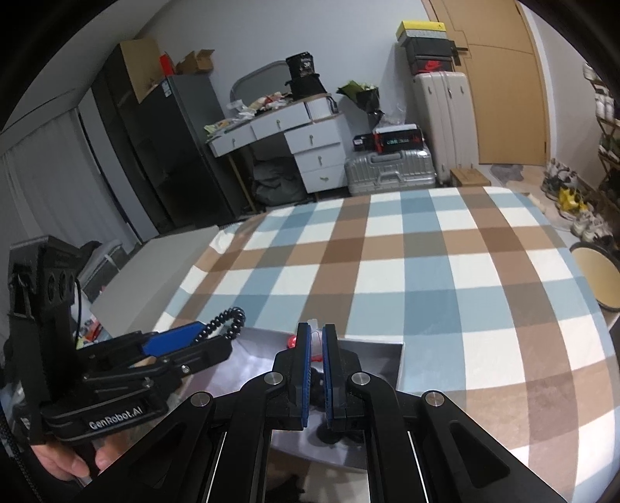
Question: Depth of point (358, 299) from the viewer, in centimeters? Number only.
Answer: 28.8

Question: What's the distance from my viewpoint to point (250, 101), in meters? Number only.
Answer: 1.537

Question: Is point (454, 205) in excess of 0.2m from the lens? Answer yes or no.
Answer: Yes.

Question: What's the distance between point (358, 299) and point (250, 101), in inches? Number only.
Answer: 77.5

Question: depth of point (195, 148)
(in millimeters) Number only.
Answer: 1469

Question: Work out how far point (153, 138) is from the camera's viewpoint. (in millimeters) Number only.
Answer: 1472

